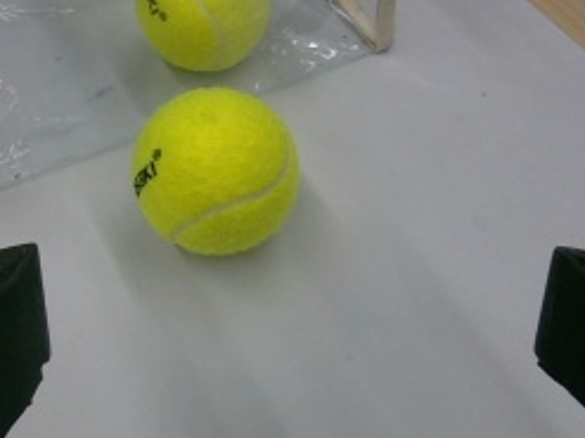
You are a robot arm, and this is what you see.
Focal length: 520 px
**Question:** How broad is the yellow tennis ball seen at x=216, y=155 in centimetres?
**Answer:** About 6.0 centimetres

